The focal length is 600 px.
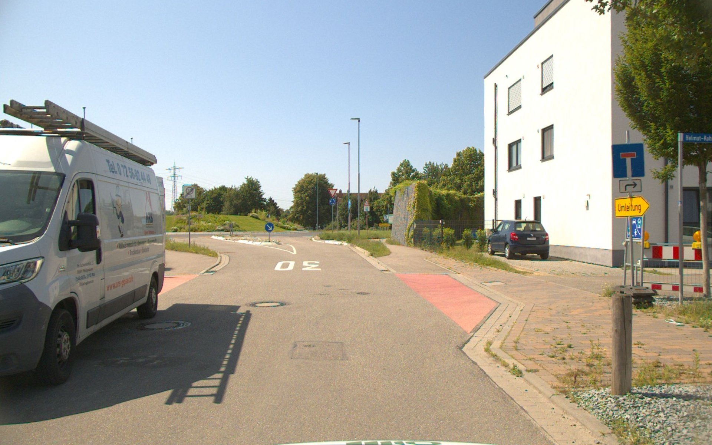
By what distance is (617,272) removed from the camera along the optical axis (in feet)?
58.3

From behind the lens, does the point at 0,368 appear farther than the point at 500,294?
No

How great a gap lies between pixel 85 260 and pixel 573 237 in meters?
20.6

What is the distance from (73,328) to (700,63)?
19.1 feet

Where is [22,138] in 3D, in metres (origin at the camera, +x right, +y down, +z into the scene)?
(-4.19, -0.95, 7.39)

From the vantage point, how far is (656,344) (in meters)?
7.33

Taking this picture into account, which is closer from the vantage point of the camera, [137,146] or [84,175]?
[84,175]

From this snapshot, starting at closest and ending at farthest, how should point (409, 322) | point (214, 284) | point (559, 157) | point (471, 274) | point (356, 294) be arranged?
point (409, 322), point (356, 294), point (214, 284), point (471, 274), point (559, 157)

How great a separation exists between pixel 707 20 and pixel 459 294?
30.0 ft

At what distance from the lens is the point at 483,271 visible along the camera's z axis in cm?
1876

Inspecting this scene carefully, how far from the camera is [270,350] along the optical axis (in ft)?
22.9

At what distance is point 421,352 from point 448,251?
2010 centimetres

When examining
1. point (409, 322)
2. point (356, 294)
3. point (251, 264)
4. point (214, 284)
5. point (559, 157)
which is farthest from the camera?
point (559, 157)

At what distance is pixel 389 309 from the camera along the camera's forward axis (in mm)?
10383

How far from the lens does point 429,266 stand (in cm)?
2088

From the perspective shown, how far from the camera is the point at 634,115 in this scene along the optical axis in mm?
12187

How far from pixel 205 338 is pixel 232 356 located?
1.17 meters

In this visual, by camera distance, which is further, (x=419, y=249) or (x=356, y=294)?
(x=419, y=249)

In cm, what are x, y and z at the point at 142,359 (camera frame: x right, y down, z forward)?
(-238, 145, 649)

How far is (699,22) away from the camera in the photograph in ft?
14.5

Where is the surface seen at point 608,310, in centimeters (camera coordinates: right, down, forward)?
(417, 147, 1012)

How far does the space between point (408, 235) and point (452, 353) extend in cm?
3019

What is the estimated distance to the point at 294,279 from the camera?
15.5 meters
